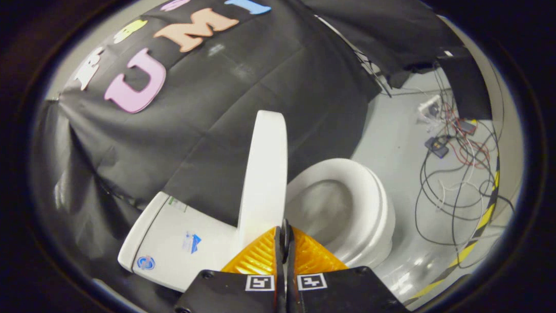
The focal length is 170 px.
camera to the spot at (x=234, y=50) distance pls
Roughly 57.1 centimetres.

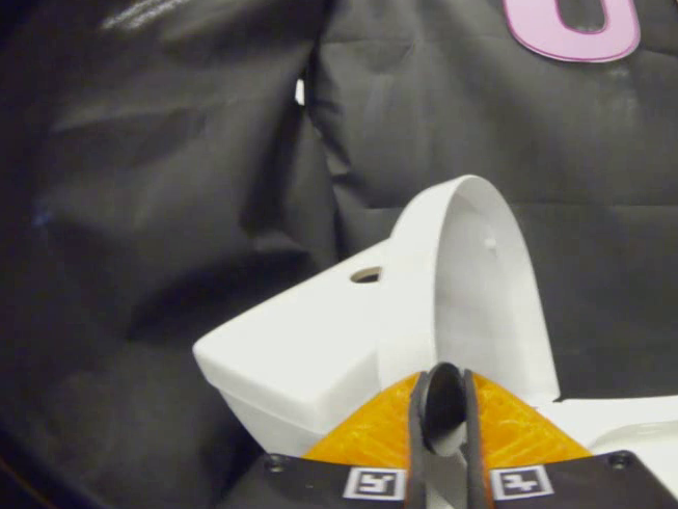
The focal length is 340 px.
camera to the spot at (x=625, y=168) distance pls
Roughly 42.3 centimetres.

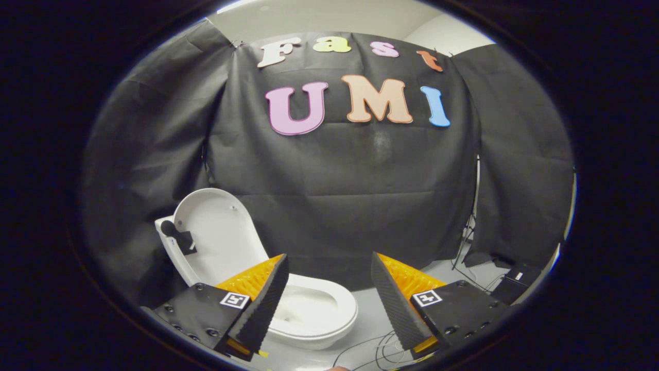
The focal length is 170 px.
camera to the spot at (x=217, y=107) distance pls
Roughly 64.5 centimetres.

